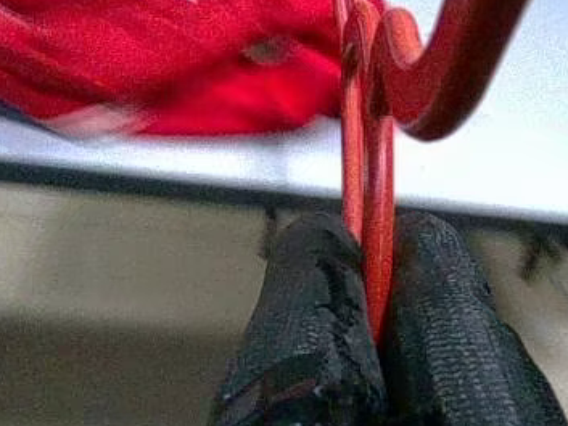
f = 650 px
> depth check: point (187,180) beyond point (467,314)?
yes
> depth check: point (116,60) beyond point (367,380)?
yes
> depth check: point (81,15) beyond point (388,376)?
yes
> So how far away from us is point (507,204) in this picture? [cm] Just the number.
33.6
